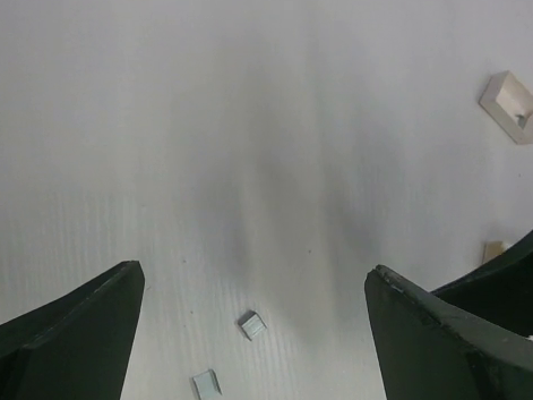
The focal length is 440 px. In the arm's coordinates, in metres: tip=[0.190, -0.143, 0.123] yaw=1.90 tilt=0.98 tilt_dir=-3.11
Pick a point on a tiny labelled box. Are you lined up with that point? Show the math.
Tiny labelled box: pixel (508, 102)
Spot straight below the gripper: (178, 262)
Gap right in the picture ≈ 0.264 m
Gap up in the picture ≈ 0.120 m
Picture right, in the arm's axes = (cos(yaw), sin(yaw)) = (cos(1.90), sin(1.90)) = (-0.323, 0.946)
Picture up, in the arm's axes = (-sin(yaw), cos(yaw)) = (-0.946, -0.323)
Move = gap right × picture right + gap up × picture up = 0.264 × (-0.323, 0.946) + 0.120 × (-0.946, -0.323) = (-0.199, 0.211) m
New position = tip + move = (0.190, -0.143) + (-0.199, 0.211) = (-0.009, 0.068) m
Distance to move = √((-0.199)² + 0.211²) = 0.290 m
Lined up (within 0.02 m)? 0.290 ≥ 0.02, so no
